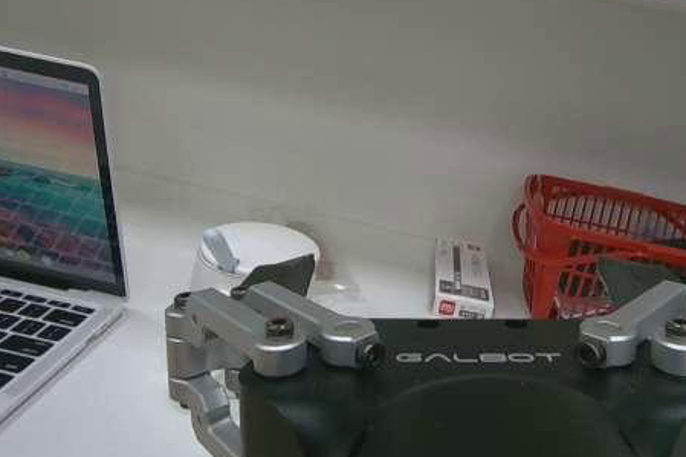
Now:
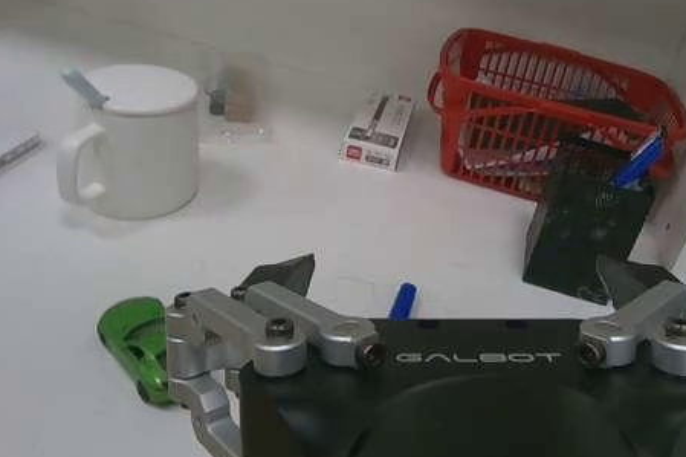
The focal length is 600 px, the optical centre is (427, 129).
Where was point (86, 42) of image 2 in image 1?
[137, 199]
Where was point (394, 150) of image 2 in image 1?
[489, 303]
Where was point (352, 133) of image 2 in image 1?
[441, 287]
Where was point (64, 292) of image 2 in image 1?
out of view
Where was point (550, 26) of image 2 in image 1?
[613, 170]
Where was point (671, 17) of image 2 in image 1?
out of view
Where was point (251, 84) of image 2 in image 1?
[319, 239]
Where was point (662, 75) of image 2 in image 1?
out of view
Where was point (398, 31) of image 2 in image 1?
[460, 179]
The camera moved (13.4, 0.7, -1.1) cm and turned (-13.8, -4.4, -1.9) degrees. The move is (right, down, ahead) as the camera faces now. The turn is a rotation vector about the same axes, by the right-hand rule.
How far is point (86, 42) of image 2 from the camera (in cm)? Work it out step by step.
Same point in image 1: (137, 199)
Lens distortion: small
Without the rotation = (137, 199) rotated by (13.8, 4.4, 1.9) degrees = (192, 45)
Shift in x = 192 - 86 = 106 px
Pixels from centre = 192 - 427 = -235 px
Depth = (focal length * move right - pixels from centre * move ahead) / shift = (600 * 13.4 - (-235) * (-1.1)) / 106 = (8040 - 258.5) / 106 = 7781.5 / 106 = 73.4 cm
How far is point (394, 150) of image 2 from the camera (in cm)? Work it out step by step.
Same point in image 1: (489, 303)
Lens distortion: small
Without the rotation = (489, 303) rotated by (13.8, 4.4, 1.9) degrees = (530, 157)
Shift in x = 530 - 394 = 136 px
Pixels from centre = 530 - 427 = 103 px
Depth = (focal length * move right - pixels from centre * move ahead) / shift = (600 * 13.4 - 103 * (-1.1)) / 136 = (8040 - (-113.3)) / 136 = 8153.3 / 136 = 60.0 cm
